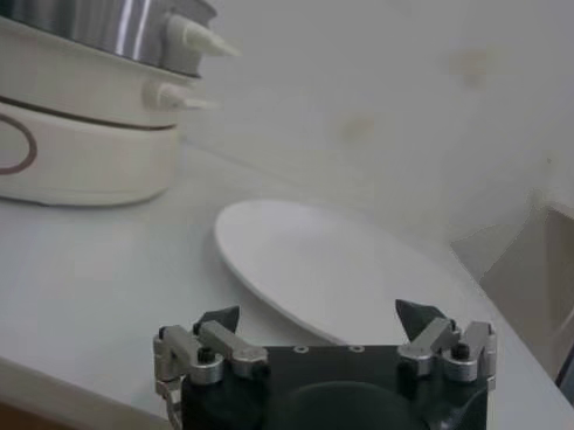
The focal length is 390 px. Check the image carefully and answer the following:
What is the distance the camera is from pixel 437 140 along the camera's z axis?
2.321ft

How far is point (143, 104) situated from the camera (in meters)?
0.371

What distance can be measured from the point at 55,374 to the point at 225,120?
596mm

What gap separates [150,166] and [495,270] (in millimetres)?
682

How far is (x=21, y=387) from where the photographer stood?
8.38 inches

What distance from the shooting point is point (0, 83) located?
312 millimetres

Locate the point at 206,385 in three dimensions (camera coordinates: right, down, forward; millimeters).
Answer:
(-30, 63, 143)

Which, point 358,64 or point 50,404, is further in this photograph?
point 358,64

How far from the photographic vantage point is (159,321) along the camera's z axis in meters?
0.276

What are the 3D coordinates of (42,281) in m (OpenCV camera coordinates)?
(-0.171, 0.046, 0.277)

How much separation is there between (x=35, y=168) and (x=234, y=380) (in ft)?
0.970

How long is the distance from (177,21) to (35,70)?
0.123 m

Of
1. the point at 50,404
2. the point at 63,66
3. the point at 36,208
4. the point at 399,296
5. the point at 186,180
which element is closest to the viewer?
the point at 50,404

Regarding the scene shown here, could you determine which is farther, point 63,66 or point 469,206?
point 469,206

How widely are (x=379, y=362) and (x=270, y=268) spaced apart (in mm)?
243

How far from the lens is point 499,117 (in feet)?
2.245

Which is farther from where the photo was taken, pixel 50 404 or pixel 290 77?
pixel 290 77

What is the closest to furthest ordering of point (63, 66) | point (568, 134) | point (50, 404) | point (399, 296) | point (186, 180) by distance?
point (50, 404), point (63, 66), point (399, 296), point (186, 180), point (568, 134)

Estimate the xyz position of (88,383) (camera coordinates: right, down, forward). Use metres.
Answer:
(-0.108, 0.092, 0.213)

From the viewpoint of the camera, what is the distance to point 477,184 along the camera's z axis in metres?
0.720

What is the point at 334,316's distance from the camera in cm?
34.7

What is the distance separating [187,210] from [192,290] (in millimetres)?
169

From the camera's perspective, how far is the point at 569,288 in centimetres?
74.0
